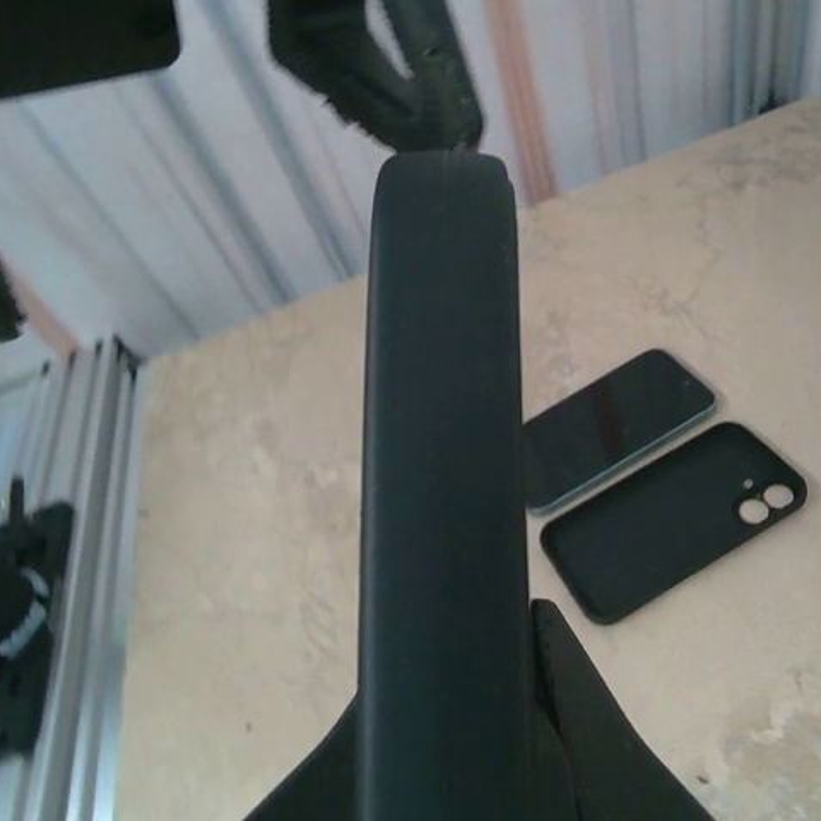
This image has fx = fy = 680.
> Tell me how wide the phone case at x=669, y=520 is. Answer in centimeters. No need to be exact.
7 cm
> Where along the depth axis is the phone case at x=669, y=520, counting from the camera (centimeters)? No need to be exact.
40 cm
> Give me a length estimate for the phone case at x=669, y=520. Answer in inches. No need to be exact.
6 in
